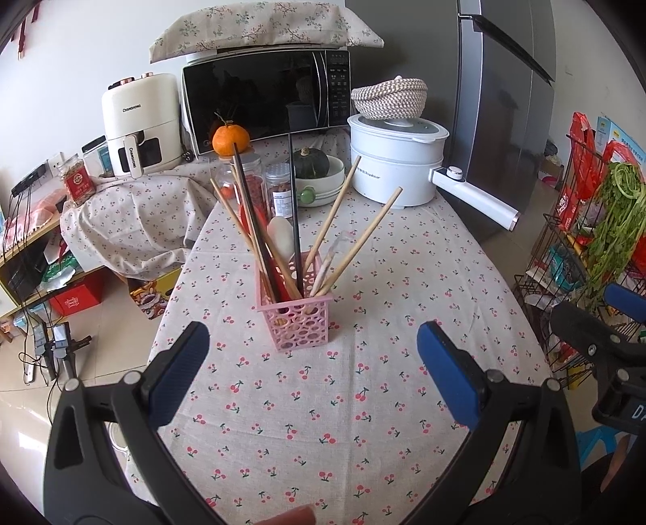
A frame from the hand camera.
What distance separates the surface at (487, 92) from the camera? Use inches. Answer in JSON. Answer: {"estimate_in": 15.8}
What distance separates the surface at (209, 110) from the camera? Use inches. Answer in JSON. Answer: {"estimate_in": 19.6}
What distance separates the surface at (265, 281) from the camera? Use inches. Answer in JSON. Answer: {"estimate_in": 11.0}
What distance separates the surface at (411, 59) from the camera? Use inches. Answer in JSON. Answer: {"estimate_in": 20.8}
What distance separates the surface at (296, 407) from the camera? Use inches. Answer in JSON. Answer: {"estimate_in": 9.6}
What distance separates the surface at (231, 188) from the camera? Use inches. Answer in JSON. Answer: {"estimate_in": 21.1}
